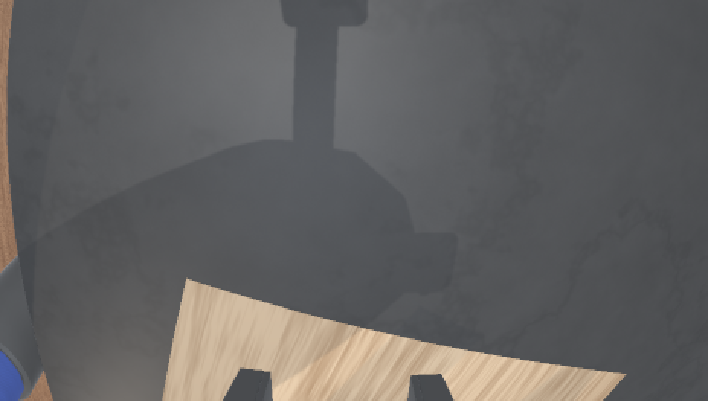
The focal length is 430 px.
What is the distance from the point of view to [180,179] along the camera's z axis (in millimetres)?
220

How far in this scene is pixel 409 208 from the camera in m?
0.242

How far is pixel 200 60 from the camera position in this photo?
0.196 metres

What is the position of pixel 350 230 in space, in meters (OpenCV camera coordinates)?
(-0.002, 0.017, 0.244)

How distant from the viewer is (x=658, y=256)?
0.933ft

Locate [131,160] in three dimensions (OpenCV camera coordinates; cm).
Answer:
(-12.2, -2.2, 21.3)

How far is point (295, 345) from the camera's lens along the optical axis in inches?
10.85

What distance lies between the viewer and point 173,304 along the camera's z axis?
25.3 cm

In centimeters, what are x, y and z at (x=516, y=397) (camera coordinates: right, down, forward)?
(14.3, 17.3, 32.9)

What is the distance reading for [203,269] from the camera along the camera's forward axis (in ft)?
0.803

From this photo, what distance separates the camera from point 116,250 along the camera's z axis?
234mm

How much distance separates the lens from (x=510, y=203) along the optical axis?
24.7 centimetres
